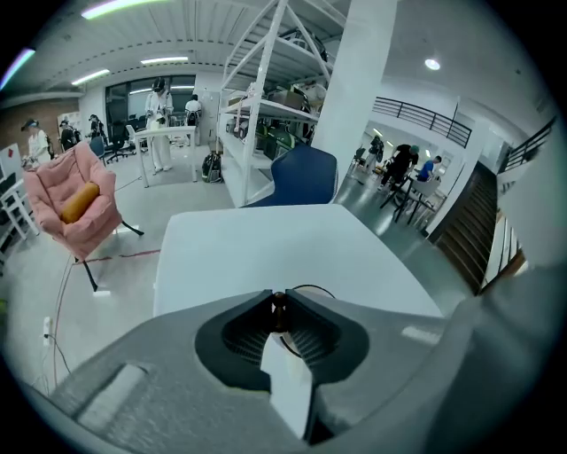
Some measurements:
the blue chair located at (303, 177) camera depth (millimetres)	794
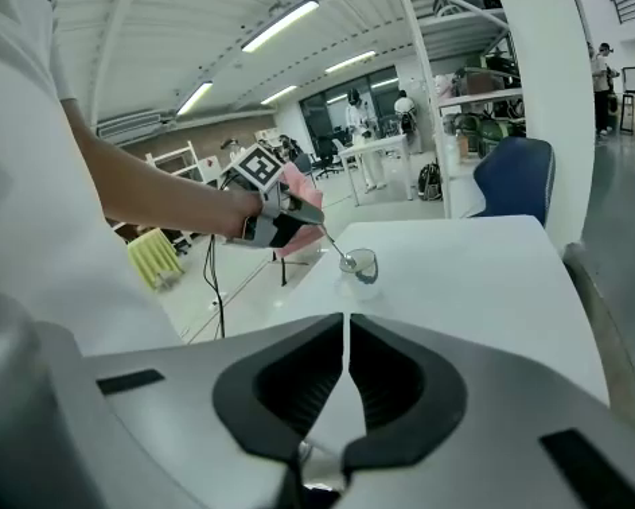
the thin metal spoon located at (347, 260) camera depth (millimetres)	435
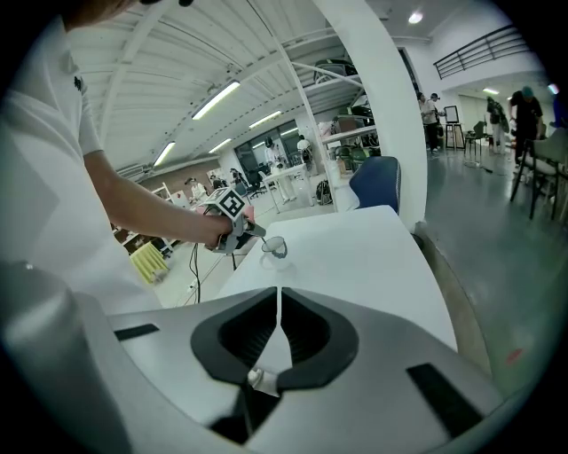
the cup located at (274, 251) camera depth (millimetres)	393
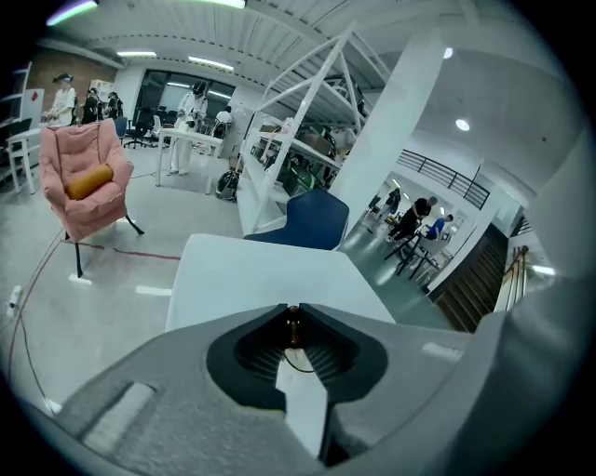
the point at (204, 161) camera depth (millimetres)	3103
